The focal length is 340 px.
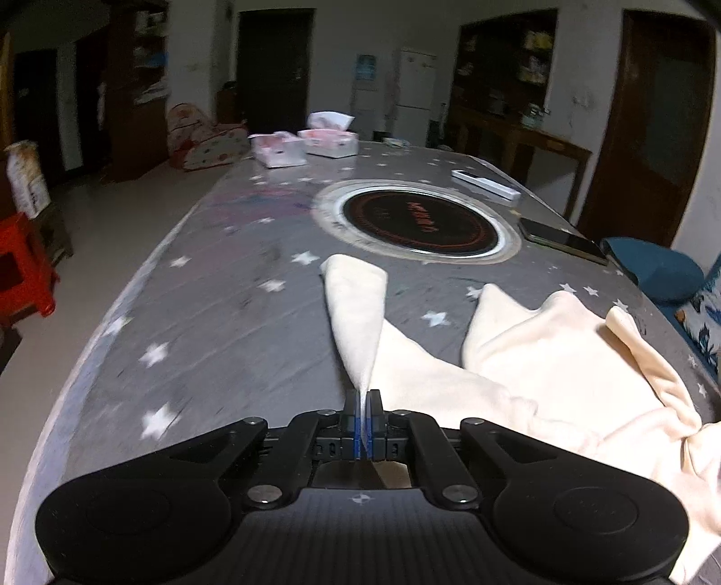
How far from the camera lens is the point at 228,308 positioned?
0.912 ft

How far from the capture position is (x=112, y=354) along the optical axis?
218 millimetres

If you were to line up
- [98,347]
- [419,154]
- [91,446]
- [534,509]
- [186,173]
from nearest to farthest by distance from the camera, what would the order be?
[534,509] < [91,446] < [98,347] < [419,154] < [186,173]

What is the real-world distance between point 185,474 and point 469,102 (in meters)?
4.897

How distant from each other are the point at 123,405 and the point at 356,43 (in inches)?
198.45

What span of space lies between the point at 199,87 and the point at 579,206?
409.9 centimetres

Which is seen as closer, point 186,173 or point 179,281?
point 179,281

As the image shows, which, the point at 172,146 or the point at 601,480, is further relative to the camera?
the point at 172,146

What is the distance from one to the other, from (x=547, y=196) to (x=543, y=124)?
26.17 inches

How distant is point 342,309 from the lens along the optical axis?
264 millimetres

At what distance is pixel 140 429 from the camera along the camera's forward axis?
0.175 m

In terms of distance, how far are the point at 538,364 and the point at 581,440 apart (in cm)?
8.3

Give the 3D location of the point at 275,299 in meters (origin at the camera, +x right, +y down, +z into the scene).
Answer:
(-0.078, -0.015, 0.293)

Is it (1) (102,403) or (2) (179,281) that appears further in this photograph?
(2) (179,281)

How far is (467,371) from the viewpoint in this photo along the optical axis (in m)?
0.239

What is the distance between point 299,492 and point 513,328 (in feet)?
0.852

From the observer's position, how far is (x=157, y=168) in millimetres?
2998

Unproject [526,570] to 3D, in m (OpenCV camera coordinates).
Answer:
(0.026, 0.041, 0.037)

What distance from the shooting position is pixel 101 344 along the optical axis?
0.739 feet

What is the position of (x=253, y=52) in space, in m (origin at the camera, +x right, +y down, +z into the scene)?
(-1.492, -3.609, 3.333)

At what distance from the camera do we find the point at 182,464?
0.065 meters

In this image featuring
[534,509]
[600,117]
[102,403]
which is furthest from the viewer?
[600,117]

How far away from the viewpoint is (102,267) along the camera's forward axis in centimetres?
146.1
